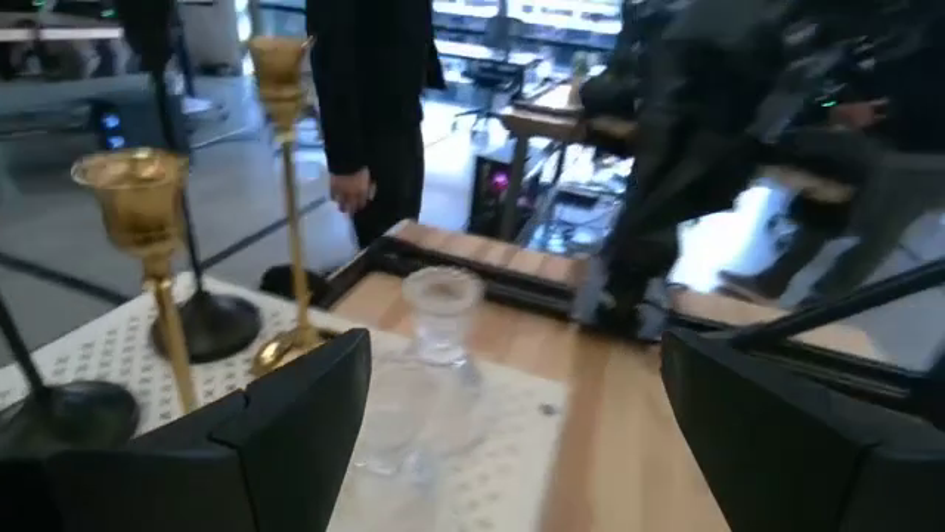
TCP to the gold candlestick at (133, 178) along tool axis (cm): 6
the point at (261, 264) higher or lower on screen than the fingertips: higher
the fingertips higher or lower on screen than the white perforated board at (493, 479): higher
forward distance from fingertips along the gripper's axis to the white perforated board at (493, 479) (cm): 11
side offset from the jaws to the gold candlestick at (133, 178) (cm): left: 13
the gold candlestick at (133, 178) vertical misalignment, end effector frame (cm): up: 3
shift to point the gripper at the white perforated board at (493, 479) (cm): left: 0; down: 14
